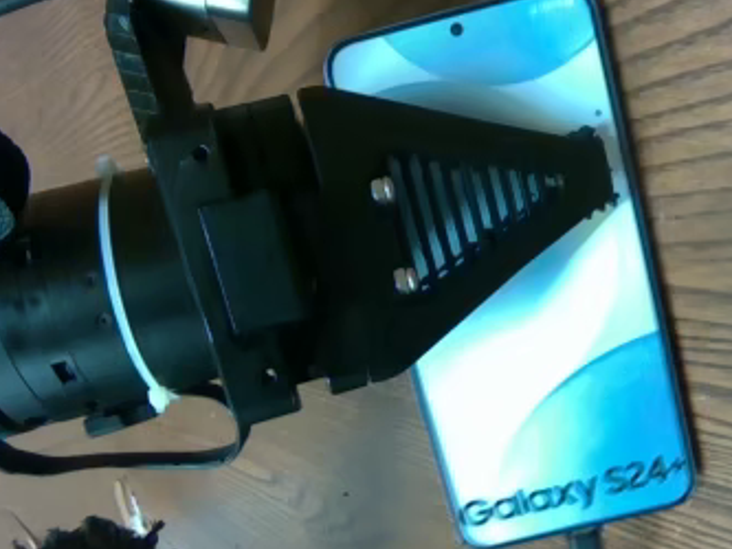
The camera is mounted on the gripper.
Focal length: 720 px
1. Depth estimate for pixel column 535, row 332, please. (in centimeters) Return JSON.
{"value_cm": 20.3}
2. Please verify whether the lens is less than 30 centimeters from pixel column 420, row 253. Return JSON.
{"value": true}
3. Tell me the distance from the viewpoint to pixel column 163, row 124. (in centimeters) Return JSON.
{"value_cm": 15.1}
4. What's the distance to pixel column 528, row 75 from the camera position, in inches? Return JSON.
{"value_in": 7.4}
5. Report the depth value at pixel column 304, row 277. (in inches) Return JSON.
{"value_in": 5.9}
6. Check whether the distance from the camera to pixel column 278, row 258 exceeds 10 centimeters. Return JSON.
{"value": true}
